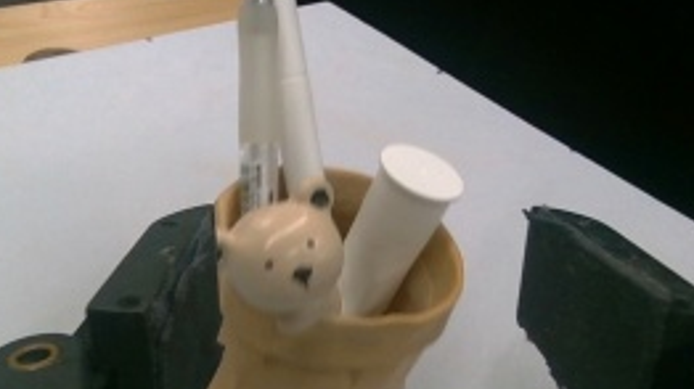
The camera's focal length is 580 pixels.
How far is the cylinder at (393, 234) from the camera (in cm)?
17.7
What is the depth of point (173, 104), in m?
0.335
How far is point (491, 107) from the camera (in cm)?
44.8
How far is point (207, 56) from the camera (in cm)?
38.5
